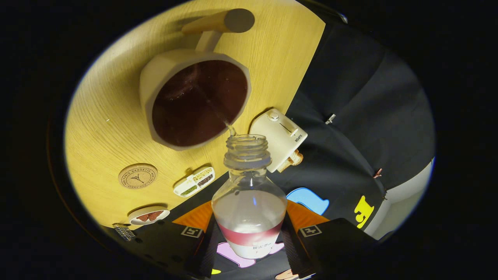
The difference in camera distance, pixel x=296, y=68 minus the bottle at x=249, y=202, is 24.8 cm.
As for pixel x=233, y=103 and the white appliance at x=279, y=138, the farther away is the white appliance at x=279, y=138.
The distance from the camera to pixel x=291, y=177 is 69.0 cm.
The camera's distance to pixel x=166, y=211 comes out to 32.5 cm.
Checking pixel x=165, y=142 against pixel x=351, y=141, the farther from the camera turns out to be pixel x=351, y=141.
